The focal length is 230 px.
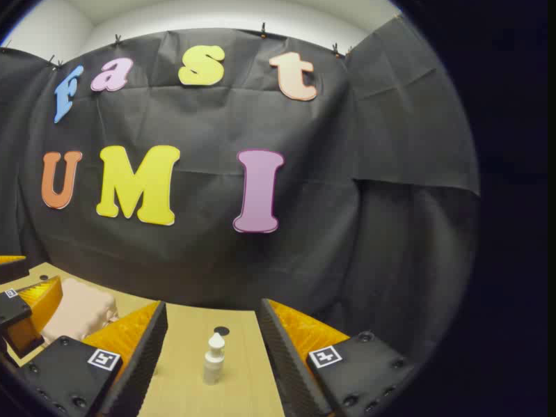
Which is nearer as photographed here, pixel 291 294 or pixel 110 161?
pixel 110 161

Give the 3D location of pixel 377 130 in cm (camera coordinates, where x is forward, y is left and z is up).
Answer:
(84.4, -43.7, 35.9)

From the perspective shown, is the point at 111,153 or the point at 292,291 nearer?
the point at 111,153

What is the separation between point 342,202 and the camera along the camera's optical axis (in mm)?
943

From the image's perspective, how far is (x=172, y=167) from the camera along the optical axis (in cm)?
74.5

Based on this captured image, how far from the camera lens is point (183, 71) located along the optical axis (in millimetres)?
748

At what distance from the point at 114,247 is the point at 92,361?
0.893 m

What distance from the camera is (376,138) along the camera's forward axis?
853 mm

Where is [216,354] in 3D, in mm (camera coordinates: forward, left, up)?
(368, 100, -339)

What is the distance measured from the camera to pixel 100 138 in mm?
694

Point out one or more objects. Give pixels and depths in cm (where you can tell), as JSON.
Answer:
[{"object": "table", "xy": [200, 402]}, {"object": "suitcase", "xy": [78, 311]}, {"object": "small white bottle", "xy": [213, 358], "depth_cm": 36.7}]

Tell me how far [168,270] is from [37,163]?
96.9cm

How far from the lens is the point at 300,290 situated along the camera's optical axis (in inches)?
35.39

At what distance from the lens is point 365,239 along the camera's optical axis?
0.930 meters

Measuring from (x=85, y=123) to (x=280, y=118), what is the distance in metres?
0.857

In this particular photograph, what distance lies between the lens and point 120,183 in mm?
704

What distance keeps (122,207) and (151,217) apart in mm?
130
